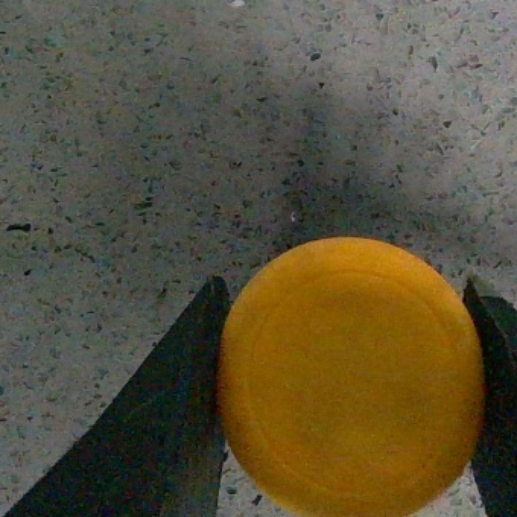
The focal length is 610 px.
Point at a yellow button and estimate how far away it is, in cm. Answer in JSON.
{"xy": [352, 385], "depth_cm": 8.2}
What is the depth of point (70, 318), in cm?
15.3
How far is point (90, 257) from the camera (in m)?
0.158
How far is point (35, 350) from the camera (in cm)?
15.0
